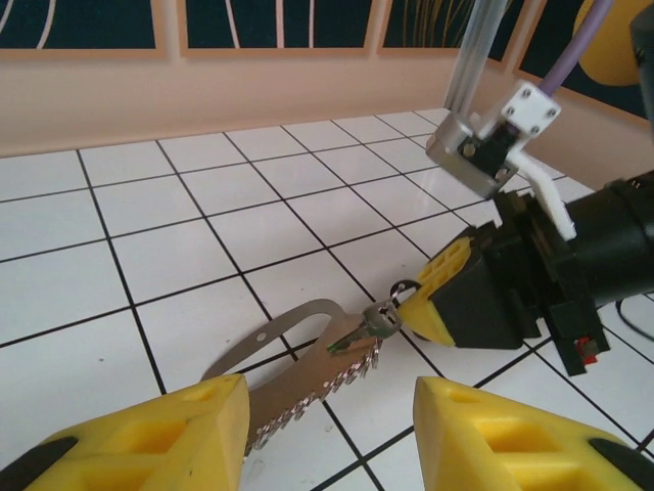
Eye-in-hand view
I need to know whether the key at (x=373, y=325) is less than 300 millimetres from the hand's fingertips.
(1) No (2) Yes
(2) Yes

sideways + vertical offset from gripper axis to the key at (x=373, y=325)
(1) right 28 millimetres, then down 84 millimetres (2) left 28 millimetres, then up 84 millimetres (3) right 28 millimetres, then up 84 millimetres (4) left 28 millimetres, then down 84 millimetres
(1) right 28 millimetres, then down 84 millimetres

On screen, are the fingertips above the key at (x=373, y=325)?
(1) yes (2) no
(2) no

